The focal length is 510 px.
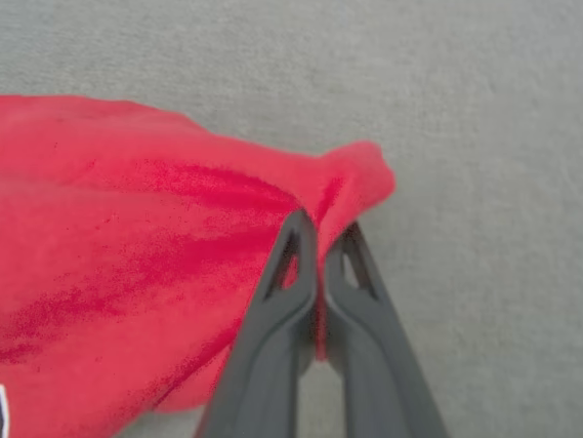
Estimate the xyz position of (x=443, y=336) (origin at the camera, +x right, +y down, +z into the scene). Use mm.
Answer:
(66, 51, 219)

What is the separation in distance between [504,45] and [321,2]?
0.115m

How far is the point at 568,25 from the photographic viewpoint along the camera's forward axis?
0.295 m

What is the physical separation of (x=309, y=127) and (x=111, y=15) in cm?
15.5

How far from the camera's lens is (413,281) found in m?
0.229

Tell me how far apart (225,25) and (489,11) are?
0.164 m

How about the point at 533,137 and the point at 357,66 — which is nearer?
the point at 533,137

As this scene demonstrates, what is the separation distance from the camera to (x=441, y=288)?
227 mm

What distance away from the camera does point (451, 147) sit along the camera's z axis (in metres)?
0.257

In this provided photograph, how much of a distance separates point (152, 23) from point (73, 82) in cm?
6.1

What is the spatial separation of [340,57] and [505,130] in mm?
101

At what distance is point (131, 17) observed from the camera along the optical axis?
1.026 ft

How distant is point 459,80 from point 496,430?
0.589 feet

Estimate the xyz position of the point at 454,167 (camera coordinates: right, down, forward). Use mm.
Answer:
(83, -26, 251)

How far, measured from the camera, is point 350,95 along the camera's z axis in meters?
0.274

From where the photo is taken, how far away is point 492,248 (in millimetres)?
233

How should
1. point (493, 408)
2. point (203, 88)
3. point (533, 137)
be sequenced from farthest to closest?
point (203, 88) → point (533, 137) → point (493, 408)

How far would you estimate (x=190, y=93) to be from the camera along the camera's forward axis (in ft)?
0.918

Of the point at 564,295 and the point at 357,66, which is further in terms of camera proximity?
the point at 357,66

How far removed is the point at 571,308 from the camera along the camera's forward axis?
0.222 m

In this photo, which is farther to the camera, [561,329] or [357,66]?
[357,66]

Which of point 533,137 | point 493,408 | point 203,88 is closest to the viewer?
point 493,408

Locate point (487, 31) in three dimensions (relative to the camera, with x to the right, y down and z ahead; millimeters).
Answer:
(118, -114, 293)
